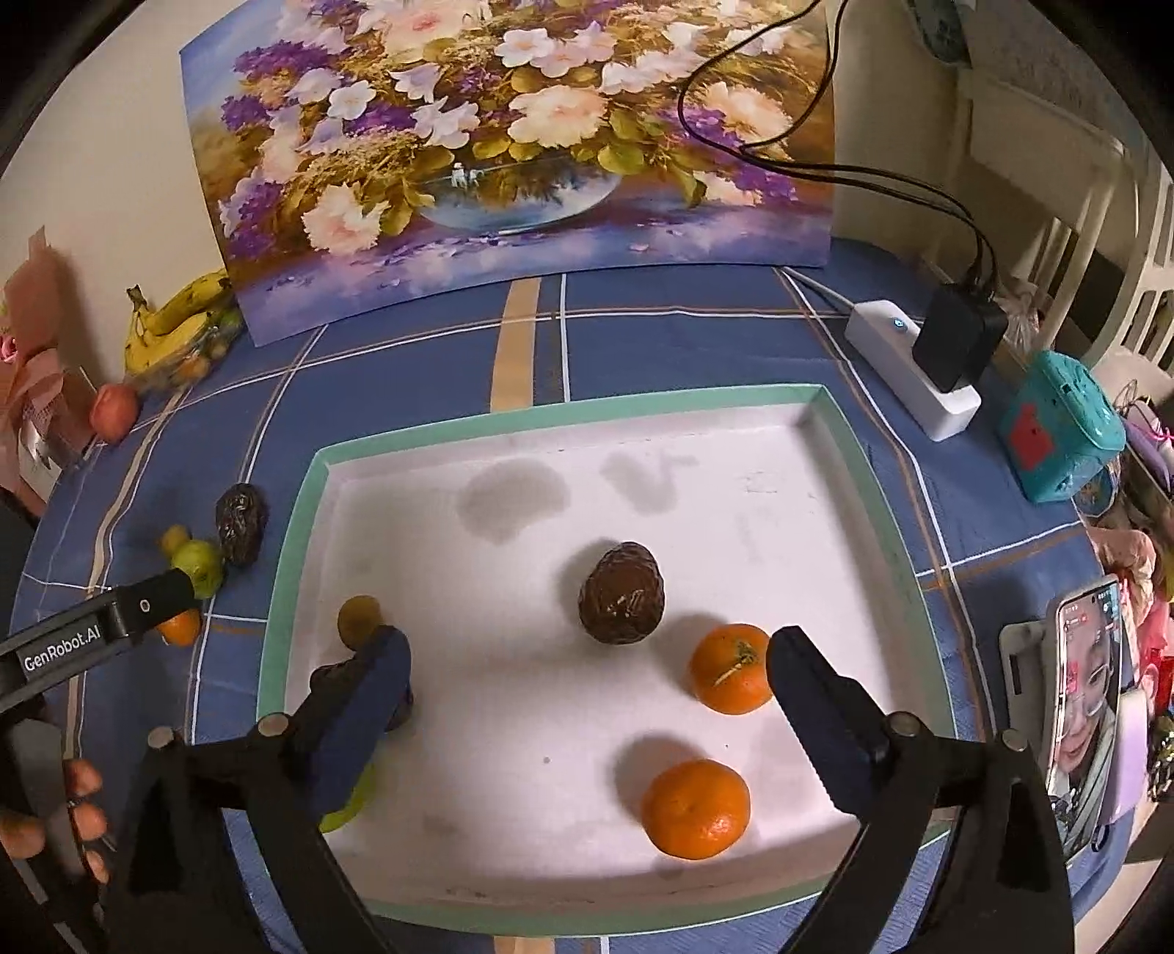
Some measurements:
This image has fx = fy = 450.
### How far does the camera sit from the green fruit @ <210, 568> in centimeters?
It's about 20.1 cm away.

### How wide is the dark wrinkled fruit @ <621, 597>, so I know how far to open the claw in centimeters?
3.3 cm, roughly.

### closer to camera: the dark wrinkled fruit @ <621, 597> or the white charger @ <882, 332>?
The dark wrinkled fruit is the nearer one.

